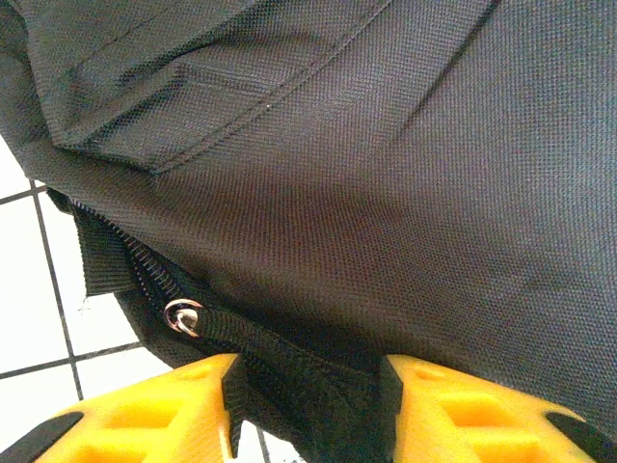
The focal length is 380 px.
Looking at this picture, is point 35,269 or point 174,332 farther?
point 35,269

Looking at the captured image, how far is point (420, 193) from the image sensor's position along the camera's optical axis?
0.348ft

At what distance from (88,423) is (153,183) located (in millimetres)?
71

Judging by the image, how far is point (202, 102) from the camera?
0.112 meters

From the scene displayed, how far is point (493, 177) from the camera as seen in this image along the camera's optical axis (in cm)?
10.3

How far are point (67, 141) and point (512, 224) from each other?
5.18 inches

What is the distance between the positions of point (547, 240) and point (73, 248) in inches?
9.05

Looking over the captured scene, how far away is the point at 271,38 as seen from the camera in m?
0.111

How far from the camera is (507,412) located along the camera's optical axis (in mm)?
66

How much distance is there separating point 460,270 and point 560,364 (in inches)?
1.23

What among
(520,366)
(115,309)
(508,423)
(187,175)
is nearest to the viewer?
(508,423)

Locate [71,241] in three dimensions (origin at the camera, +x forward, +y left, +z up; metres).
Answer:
(0.217, 0.135, -0.005)

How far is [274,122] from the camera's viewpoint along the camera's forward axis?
0.110 meters

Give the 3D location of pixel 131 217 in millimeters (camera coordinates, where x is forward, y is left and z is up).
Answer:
(108, 50, 5)

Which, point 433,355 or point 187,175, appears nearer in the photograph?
point 433,355

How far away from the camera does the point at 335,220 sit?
108 millimetres

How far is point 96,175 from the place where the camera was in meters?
0.116
